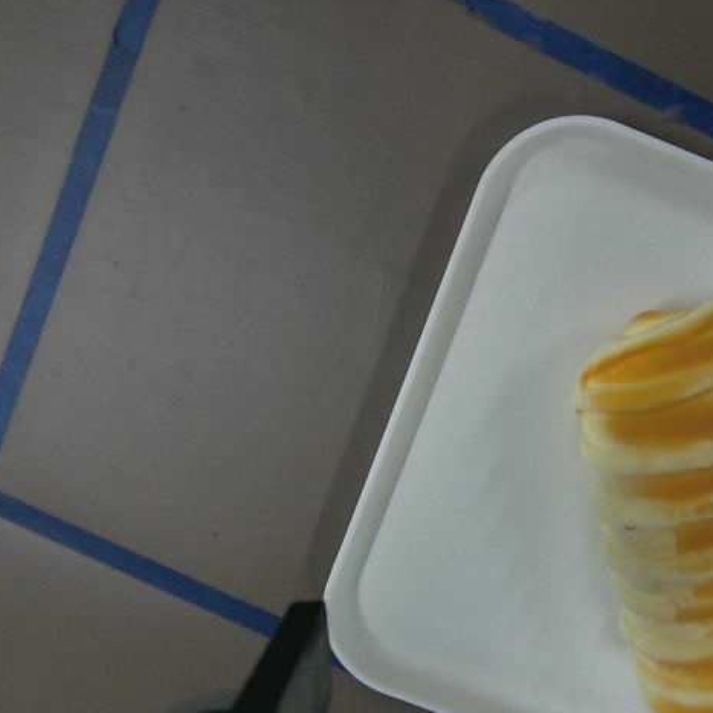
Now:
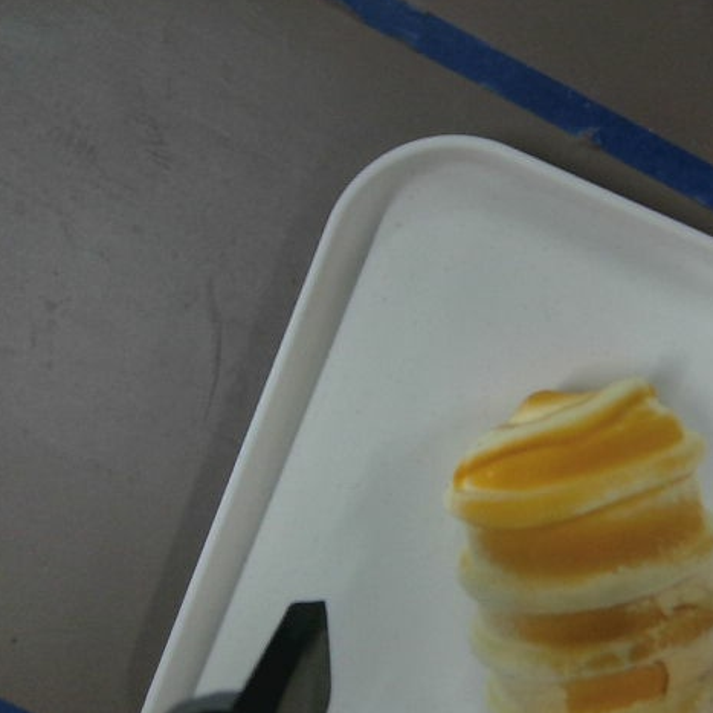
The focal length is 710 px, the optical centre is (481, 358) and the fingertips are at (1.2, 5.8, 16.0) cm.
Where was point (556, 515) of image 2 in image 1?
[668, 398]
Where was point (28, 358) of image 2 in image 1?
[232, 304]
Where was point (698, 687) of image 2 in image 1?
out of view
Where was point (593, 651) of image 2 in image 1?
[697, 501]
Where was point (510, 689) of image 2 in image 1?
[630, 538]
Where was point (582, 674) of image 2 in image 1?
[689, 518]
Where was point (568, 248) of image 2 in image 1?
[661, 201]
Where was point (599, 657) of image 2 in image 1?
[701, 505]
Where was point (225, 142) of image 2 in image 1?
[387, 128]
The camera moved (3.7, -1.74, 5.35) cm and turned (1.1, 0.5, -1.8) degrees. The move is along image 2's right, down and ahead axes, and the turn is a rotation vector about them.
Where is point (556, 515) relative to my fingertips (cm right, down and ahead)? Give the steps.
Match in image 1: (668, 398)
Lens distortion: small
With the camera's turn undone = (668, 398) rotated by (-1.1, -0.5, 1.8) degrees = (660, 417)
Parallax in x = 660 - 556 = 104 px
Pixels from centre = 660 - 481 = 179 px
Depth = (focal length × move right - pixels from centre × move ahead) / parallax = (710 × 3.7 - 179 × 5.35) / 104 = (2627 - 957.65) / 104 = 1669.35 / 104 = 16.1 cm
Right of the camera = (x - centre x) × depth / focal length = (556 - 481) × 16.1 / 710 = 1.7 cm
Down from the camera = (y - centre y) × depth / focal length = (515 - 358) × 16.1 / 710 = 3.6 cm
Offset = (right, down, depth) - fingertips = (1.7, 3.6, 16.1) - (1.2, 5.8, 16.0) = (0.5, -2.2, 0.1) cm
Between the fingers? no
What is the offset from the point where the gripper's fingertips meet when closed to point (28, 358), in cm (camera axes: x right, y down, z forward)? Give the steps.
Match in image 1: (232, 304)
Lens distortion: small
With the camera's turn undone = (232, 304) rotated by (-1.1, -0.5, 1.8) degrees = (227, 310)
Parallax in x = 227 - 28 = 199 px
Pixels from centre = 227 - 481 = -254 px
Depth = (focal length × move right - pixels from centre × move ahead) / parallax = (710 × 3.7 - (-254) × 5.35) / 199 = (2627 - (-1358.9)) / 199 = 3985.9 / 199 = 20.0 cm
Right of the camera = (x - centre x) × depth / focal length = (28 - 481) × 20.0 / 710 = -12.8 cm
Down from the camera = (y - centre y) × depth / focal length = (358 - 358) × 20.0 / 710 = 0.0 cm
Offset = (right, down, depth) - fingertips = (-12.8, 0.0, 20.0) - (1.2, 5.8, 16.0) = (-14.0, -5.8, 4.0) cm
Between the fingers? no
